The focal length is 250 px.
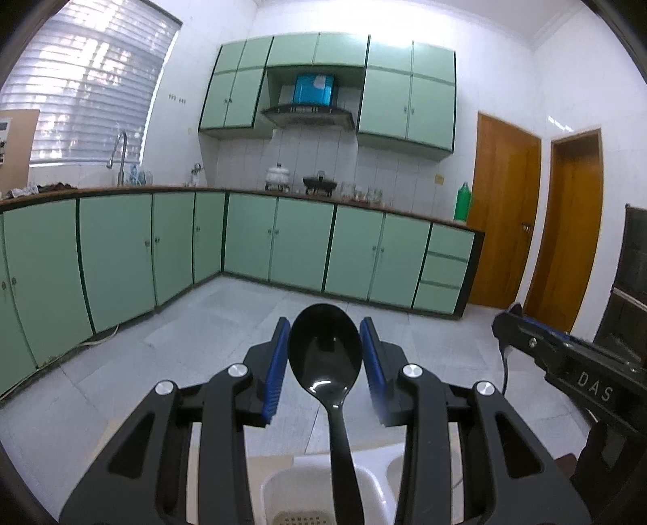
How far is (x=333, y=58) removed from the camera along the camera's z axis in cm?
160.1

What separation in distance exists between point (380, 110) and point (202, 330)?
2019 millimetres

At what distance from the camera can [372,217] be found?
1.804 m

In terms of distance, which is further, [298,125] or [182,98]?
[298,125]

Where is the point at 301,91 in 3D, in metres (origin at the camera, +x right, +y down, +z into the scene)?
(-0.224, -1.599, 1.872)

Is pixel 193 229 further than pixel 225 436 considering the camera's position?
Yes

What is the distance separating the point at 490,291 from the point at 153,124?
3.630 metres

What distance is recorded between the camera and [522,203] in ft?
6.536

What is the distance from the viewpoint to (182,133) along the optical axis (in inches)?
70.16

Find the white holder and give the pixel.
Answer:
(323, 480)

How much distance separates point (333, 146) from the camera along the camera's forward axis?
88.39 inches

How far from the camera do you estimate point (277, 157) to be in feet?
7.759

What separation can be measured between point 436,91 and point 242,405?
2.274 metres

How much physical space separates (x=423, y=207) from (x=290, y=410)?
81.91 inches

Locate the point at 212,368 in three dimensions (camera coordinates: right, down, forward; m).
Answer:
(-0.530, 0.485, 0.999)

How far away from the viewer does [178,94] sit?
154.0 cm

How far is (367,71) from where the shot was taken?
158.7 centimetres

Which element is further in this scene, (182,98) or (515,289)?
(515,289)

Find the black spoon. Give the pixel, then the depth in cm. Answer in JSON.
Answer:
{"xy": [324, 351], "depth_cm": 11.1}
